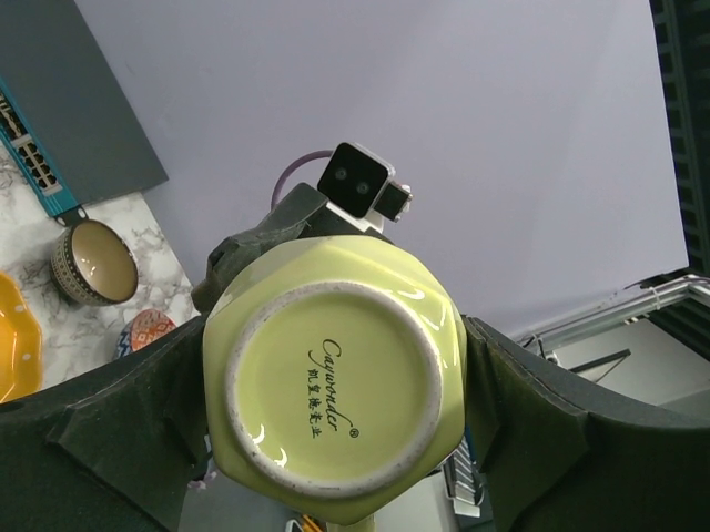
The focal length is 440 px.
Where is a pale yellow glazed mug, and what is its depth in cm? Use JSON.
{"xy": [334, 344], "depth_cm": 9.8}
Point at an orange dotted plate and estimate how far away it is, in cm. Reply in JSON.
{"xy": [20, 333], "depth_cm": 39.4}
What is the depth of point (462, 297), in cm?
89.7
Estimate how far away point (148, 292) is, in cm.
71.0
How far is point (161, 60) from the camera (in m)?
0.777
